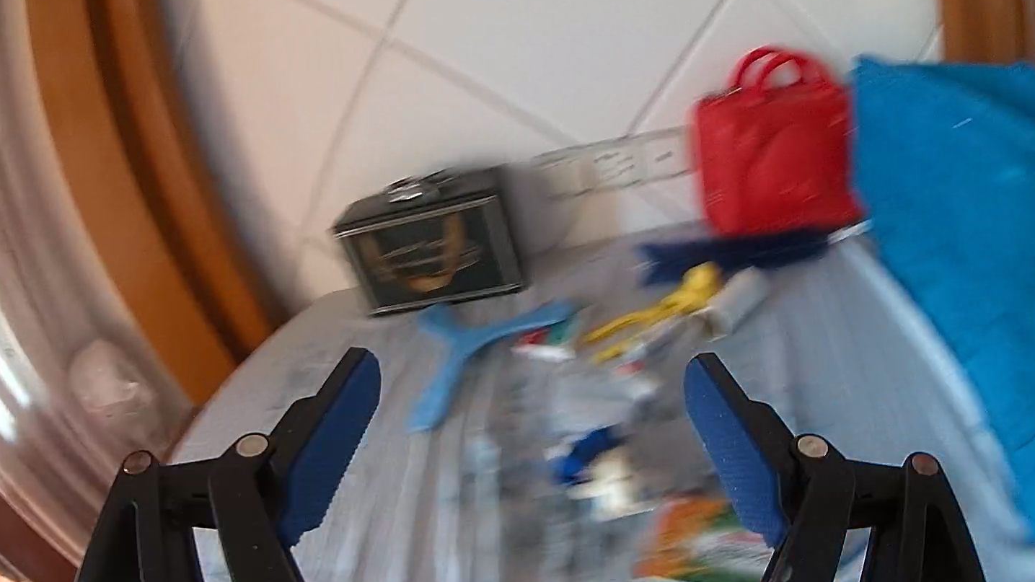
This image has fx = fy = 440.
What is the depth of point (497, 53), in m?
0.637
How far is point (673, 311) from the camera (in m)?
0.546
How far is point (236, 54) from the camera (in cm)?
62.1
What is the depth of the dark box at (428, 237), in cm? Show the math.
Actual span ≈ 21.0 cm
Edges: (415, 176), (443, 306)
Apparent span = √((443 - 415)² + (306 - 176)²) = 133 px
Distance = focal length × actual span / apparent span = 440 × 21.0 / 133 = 69.5 cm
